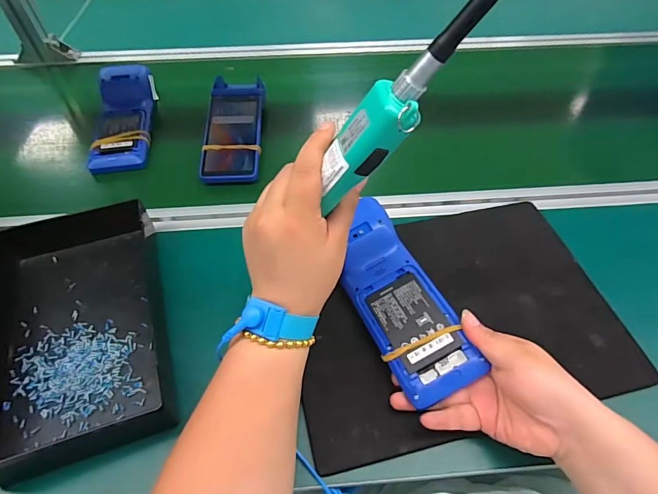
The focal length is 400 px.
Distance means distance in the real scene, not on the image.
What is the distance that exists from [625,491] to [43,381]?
0.503 metres

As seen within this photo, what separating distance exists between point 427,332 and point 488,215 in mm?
209

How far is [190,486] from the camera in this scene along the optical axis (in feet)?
0.904

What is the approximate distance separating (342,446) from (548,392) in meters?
0.176

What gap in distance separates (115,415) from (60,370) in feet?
0.255

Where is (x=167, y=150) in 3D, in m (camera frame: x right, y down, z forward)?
(-0.305, -0.183, 0.746)

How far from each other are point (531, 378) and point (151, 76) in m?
0.725

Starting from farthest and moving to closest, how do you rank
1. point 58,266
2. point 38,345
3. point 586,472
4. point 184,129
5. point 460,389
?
point 184,129
point 58,266
point 38,345
point 460,389
point 586,472

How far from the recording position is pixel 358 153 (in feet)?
0.847

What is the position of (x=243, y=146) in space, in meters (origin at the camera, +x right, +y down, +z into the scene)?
(-0.125, -0.147, 0.578)

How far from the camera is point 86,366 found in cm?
39.3

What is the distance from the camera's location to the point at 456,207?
20.75 inches

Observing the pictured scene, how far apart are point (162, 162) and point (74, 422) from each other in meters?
0.509

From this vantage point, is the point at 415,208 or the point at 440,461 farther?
the point at 415,208

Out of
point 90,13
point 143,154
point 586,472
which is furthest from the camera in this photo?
point 90,13

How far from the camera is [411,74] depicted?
0.227 metres

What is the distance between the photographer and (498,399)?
1.134 ft

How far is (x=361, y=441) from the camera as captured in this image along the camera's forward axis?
35.2cm

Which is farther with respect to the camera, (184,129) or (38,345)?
(184,129)

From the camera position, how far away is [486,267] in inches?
18.53

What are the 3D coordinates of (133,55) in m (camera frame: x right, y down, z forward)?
(-0.431, -0.421, 0.871)

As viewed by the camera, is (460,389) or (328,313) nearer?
(460,389)

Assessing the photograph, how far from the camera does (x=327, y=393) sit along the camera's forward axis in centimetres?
38.0
